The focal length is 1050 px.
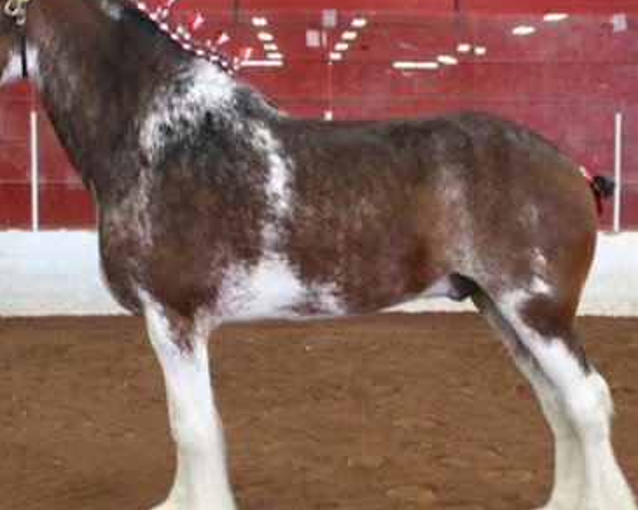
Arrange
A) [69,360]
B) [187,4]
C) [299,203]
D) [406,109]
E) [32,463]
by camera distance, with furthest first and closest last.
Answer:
[187,4]
[406,109]
[69,360]
[32,463]
[299,203]

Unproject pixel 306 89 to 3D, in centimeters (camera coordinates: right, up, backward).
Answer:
(-10, 135, -855)

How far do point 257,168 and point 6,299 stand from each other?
5.83m

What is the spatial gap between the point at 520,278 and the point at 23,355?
4.57 meters

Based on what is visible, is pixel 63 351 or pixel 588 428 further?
pixel 63 351

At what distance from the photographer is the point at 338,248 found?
10.7 ft

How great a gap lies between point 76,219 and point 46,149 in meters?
0.62

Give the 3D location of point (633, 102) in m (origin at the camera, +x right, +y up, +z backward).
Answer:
(2.67, 1.30, -8.87)

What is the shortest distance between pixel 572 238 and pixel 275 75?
18.0ft

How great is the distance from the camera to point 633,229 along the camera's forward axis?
8740 mm

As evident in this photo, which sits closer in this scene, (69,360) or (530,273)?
(530,273)

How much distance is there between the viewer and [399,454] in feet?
15.4

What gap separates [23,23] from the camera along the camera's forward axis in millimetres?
3468

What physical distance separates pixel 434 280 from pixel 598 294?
18.6ft

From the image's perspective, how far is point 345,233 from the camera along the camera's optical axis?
3246mm

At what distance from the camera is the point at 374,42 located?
872cm

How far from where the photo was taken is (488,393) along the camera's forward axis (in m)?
5.91

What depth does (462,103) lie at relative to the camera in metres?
8.75

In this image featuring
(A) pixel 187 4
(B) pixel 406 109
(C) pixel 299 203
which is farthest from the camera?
(A) pixel 187 4

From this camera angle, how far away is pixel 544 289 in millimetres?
3289

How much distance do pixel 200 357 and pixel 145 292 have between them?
0.86ft

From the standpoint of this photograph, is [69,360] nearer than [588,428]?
No

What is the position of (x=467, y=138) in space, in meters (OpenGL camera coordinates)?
(0.48, 0.38, -3.39)
